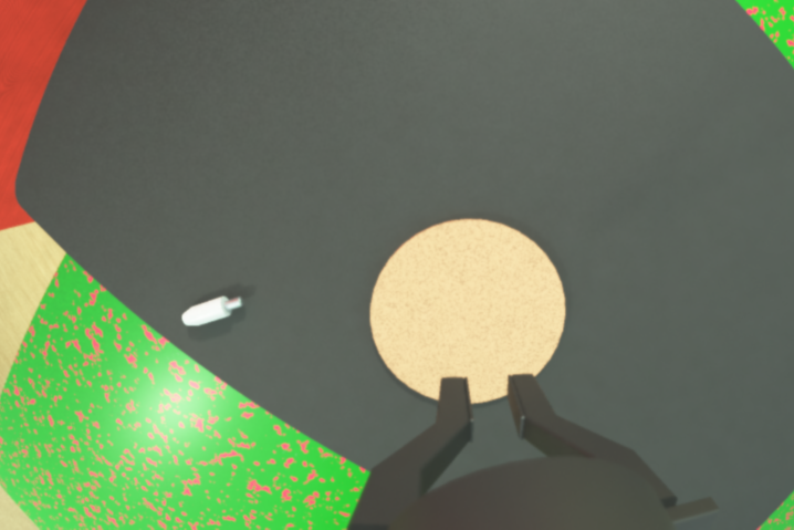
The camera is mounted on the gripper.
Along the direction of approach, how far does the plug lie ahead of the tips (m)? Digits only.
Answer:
0.054
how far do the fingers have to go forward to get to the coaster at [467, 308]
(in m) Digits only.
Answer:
0.061
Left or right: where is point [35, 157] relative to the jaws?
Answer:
left
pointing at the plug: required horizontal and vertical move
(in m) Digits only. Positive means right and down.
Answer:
(-0.140, -0.009)
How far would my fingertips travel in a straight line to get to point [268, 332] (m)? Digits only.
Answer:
0.130
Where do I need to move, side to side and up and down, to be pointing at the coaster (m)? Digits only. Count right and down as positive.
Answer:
(-0.004, -0.010)
